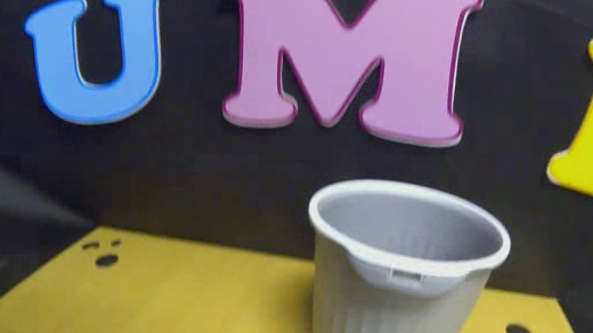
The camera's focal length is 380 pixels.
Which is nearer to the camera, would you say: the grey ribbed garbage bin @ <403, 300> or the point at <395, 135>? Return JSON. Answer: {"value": "grey ribbed garbage bin @ <403, 300>"}
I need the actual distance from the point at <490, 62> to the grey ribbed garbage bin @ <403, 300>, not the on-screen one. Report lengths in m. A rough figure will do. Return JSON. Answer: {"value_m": 0.39}
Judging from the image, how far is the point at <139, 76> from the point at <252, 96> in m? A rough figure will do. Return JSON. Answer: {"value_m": 0.20}
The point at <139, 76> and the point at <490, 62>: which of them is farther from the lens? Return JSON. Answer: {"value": "point at <139, 76>"}
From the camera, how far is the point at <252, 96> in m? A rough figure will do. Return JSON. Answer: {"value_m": 0.56}
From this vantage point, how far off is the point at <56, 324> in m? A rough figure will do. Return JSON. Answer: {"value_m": 0.48}
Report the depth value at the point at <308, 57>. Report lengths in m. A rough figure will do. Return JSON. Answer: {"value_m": 0.51}
